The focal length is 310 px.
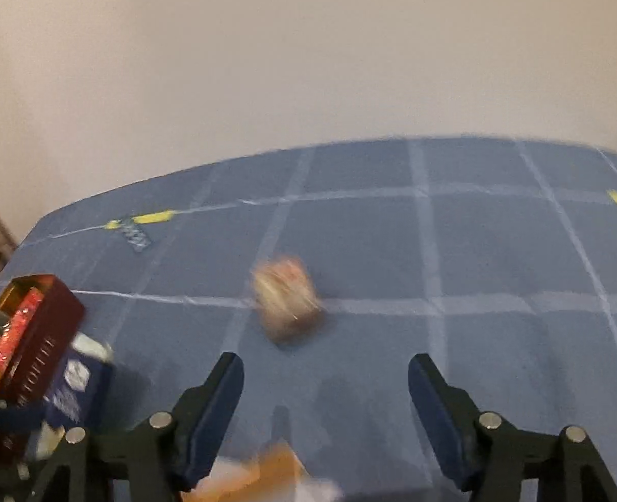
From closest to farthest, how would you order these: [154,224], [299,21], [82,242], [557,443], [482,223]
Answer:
[557,443] → [482,223] → [299,21] → [154,224] → [82,242]

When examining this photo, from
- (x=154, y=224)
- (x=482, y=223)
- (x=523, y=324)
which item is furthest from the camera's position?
(x=154, y=224)

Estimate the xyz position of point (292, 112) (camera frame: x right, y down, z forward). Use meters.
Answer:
(-0.021, -0.171, 0.359)

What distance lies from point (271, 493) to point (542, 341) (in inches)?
6.46

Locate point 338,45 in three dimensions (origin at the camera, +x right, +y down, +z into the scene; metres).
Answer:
(0.030, -0.227, 0.290)

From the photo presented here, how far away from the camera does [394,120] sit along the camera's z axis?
334 mm

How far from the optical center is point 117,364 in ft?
0.654

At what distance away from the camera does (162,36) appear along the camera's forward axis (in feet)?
1.012

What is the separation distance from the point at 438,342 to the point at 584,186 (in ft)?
0.778

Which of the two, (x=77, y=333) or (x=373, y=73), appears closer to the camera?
(x=77, y=333)

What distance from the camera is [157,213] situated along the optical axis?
1.200 feet

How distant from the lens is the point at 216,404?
0.083 m

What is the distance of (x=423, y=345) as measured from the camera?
6.16 inches

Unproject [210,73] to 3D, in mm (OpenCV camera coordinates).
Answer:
(-126, -227, 341)

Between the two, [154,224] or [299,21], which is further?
[154,224]

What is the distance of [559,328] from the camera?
0.440ft

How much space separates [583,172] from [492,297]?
218 millimetres

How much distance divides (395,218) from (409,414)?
15.3 centimetres

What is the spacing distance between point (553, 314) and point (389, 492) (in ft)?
0.446

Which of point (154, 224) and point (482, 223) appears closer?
point (482, 223)

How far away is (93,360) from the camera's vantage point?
0.148 m

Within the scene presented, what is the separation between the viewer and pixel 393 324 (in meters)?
0.171

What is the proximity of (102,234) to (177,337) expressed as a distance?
284 millimetres
